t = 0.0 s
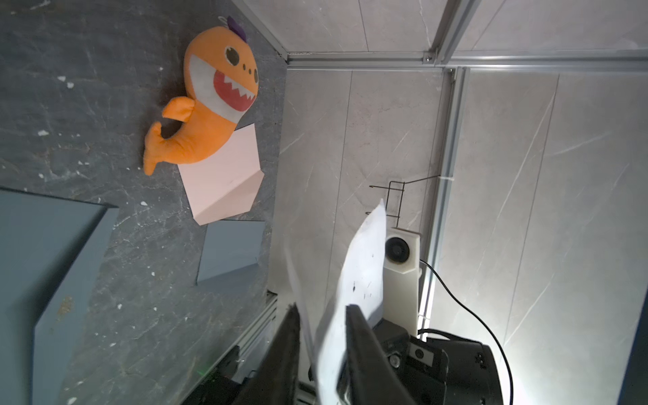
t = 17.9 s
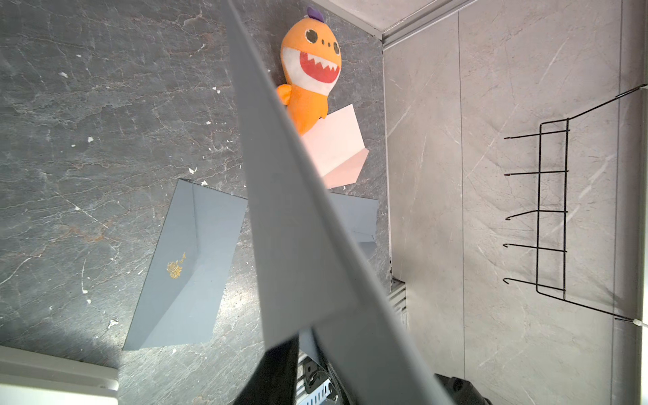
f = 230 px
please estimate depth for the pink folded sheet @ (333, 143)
Around 53.2cm.
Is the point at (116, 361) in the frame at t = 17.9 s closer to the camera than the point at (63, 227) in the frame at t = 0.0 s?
No.
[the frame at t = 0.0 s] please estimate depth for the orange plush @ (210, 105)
Around 33.1cm.
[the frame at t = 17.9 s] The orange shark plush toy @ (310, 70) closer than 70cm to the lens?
Yes.
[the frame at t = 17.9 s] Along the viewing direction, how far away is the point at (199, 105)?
Around 34.8cm.
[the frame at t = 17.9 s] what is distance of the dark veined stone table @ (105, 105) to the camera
Around 28.0cm.
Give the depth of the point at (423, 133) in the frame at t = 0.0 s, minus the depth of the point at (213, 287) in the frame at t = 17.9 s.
27.8cm.
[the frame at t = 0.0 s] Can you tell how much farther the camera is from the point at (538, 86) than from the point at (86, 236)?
Around 30.2cm.
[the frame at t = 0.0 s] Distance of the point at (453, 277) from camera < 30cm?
No.
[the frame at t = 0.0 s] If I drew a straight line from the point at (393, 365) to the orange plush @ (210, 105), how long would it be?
Around 36.0cm.
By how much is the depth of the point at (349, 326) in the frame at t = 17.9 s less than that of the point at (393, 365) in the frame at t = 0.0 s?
6.8cm.
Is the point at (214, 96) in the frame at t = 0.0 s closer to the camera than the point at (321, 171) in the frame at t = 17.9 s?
Yes.
